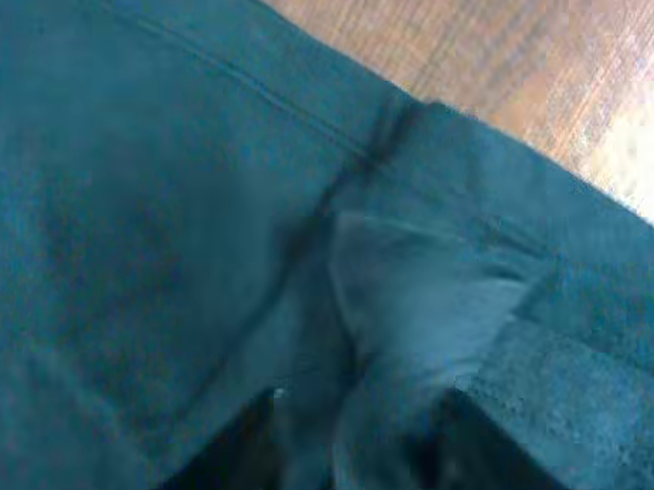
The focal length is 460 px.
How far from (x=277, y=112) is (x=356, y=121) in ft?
0.084

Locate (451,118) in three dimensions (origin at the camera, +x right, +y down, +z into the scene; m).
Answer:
(0.035, -0.036, 0.126)

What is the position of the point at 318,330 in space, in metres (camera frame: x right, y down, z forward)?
(-0.002, 0.025, 0.135)

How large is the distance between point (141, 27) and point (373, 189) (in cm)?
9.7

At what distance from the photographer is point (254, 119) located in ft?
0.473

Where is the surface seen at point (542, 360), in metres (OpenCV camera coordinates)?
(0.054, 0.029, 0.112)

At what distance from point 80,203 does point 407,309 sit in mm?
123

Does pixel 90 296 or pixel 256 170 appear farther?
pixel 90 296

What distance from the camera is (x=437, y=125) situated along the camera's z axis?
0.411 ft

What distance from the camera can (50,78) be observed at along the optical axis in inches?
6.58

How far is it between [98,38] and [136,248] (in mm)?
72

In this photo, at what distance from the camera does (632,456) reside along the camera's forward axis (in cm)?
10.5

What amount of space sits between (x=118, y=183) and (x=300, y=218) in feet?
0.223

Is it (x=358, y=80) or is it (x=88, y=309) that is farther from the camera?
(x=88, y=309)

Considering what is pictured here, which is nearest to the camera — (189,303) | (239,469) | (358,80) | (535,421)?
(239,469)

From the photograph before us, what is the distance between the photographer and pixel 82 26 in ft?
0.535

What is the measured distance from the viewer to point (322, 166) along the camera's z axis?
138 mm

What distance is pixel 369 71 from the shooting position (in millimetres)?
137

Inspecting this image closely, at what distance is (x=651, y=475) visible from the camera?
103 mm

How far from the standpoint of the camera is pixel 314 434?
134 mm

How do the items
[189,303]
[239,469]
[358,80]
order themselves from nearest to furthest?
[239,469] → [358,80] → [189,303]

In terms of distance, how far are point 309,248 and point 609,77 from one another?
94 mm
